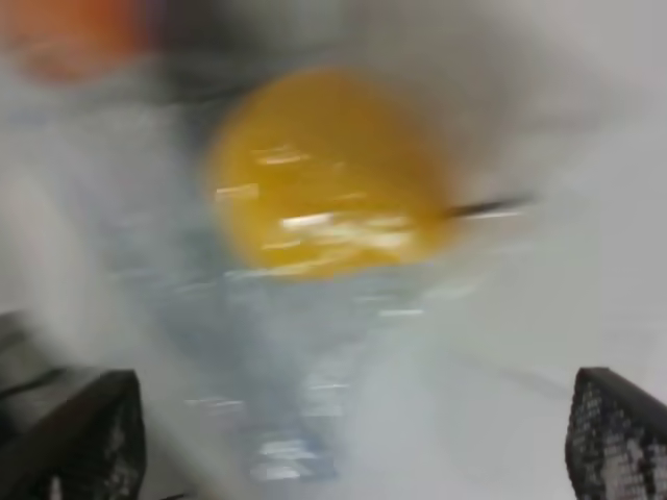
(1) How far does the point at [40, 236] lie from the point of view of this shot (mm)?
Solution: 402
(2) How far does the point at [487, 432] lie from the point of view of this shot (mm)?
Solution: 224
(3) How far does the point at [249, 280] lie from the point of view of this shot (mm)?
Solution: 287
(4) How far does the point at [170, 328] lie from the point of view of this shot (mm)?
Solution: 338
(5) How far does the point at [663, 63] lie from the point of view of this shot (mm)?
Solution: 161
